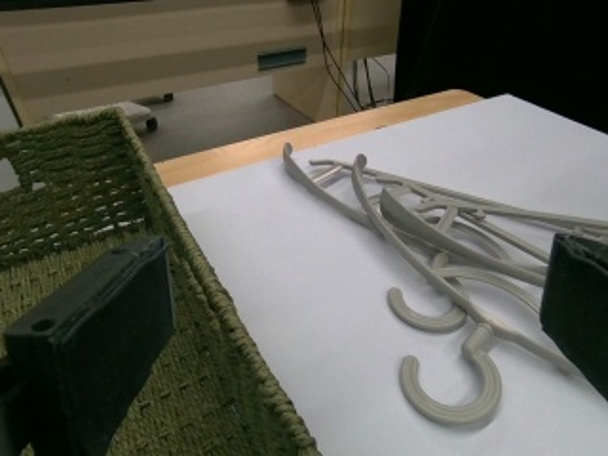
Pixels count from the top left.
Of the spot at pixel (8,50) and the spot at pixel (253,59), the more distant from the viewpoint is the spot at pixel (253,59).
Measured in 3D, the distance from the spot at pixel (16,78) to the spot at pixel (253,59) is 765 millimetres.
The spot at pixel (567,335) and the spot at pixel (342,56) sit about 1843 millimetres from each other.
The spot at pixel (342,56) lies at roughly 1760 millimetres from the camera.
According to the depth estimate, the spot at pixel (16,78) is 1172 millimetres from the camera.
